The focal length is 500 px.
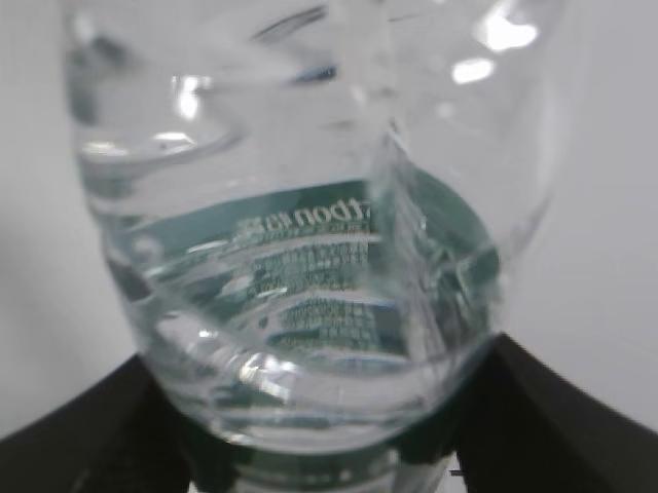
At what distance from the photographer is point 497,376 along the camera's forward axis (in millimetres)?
86

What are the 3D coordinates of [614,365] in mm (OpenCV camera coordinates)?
(173, 84, 311)

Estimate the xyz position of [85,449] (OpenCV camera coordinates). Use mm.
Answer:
(-31, 28, 65)

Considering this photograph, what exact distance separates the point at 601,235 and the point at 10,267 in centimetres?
29.7

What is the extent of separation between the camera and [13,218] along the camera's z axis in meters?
0.17

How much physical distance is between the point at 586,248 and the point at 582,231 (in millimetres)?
10

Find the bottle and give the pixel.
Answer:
[309, 258]

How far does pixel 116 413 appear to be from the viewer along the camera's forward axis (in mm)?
74

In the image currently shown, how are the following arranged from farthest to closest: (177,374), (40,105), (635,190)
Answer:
1. (635,190)
2. (40,105)
3. (177,374)

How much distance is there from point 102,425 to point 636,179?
1.014 feet

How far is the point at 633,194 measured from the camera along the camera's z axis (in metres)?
0.29

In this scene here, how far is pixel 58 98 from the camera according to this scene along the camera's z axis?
20.6 cm

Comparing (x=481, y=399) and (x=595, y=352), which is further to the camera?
(x=595, y=352)

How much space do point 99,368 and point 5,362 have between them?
49 mm

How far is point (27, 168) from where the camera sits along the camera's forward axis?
7.24 inches

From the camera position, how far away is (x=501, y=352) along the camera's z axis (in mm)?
92

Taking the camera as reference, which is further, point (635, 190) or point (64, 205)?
point (635, 190)

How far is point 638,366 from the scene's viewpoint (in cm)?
30.6
